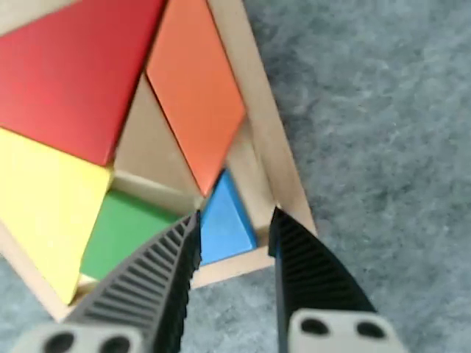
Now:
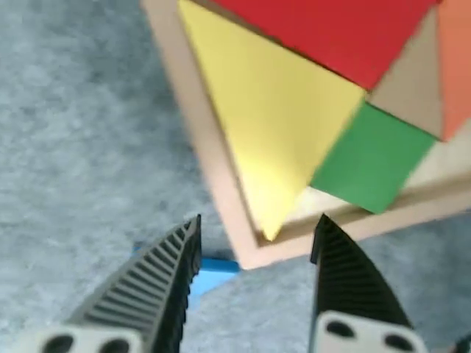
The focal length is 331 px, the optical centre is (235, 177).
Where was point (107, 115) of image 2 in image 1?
out of view
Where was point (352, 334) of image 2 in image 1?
on the gripper
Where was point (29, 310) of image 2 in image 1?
out of view
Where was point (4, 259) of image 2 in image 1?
out of view
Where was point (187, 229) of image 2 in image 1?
on the gripper
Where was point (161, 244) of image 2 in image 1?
on the gripper
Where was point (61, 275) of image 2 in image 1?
out of view
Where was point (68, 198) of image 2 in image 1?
out of view
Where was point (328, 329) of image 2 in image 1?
on the gripper
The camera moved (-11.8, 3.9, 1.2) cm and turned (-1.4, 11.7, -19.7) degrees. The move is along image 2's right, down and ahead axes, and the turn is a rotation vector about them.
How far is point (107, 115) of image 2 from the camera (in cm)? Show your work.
Match in image 1: out of view, so can't triangulate
Depth by eye ≈ 11.8 cm
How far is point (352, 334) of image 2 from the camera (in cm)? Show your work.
Match in image 1: it moves with the camera, so can't triangulate
Depth by eye ≈ 7.2 cm
